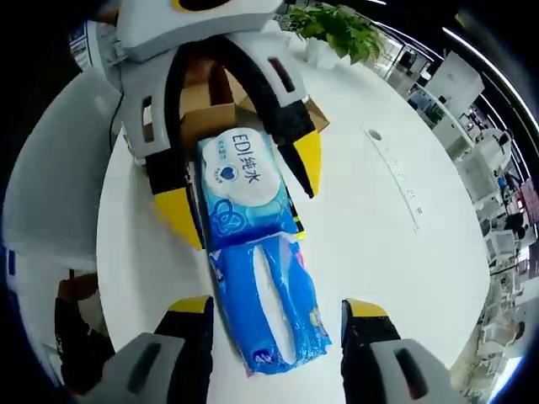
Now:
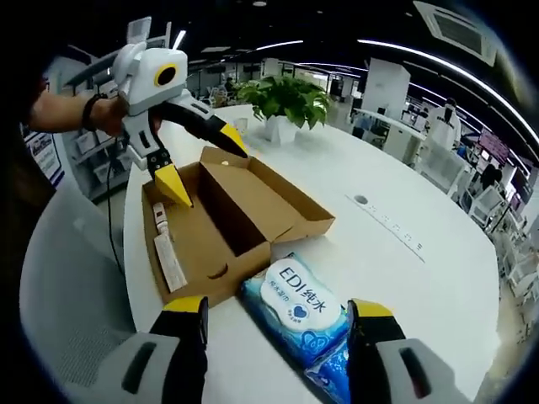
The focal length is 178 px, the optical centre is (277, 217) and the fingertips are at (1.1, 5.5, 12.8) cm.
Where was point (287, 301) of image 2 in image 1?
[222, 160]
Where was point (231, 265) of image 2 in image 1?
[189, 114]
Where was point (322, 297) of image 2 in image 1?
[262, 170]
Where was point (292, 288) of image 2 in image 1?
[236, 151]
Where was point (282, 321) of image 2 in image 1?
[205, 177]
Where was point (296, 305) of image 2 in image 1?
[228, 166]
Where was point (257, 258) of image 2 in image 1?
[220, 119]
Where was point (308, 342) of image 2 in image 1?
[220, 212]
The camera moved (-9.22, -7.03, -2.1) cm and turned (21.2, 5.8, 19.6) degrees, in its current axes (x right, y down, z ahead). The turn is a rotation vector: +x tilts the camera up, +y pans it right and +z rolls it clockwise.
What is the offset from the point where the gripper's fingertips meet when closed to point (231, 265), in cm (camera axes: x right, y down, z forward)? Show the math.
Match in image 1: (189, 114)
Lens distortion: too large to triangulate
Estimated depth ≈ 20.2 cm
Right of the camera ≈ -5.5 cm
Down from the camera ≈ 5.8 cm
Offset = (right, down, depth) − fingertips = (-5.5, 5.8, 20.2) − (1.1, 5.5, 12.8) = (-6.6, 0.3, 7.4) cm
If I closed now, would that point be between the fingertips? no
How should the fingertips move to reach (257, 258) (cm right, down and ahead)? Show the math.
Match in image 1: (220, 119)
Lens distortion: too large to triangulate
Estimated depth ≈ 23.1 cm
Right of the camera ≈ -2.7 cm
Down from the camera ≈ 5.5 cm
Offset = (right, down, depth) − fingertips = (-2.7, 5.5, 23.1) − (1.1, 5.5, 12.8) = (-3.8, 0.0, 10.3) cm
If I closed now, would that point be between the fingertips? no
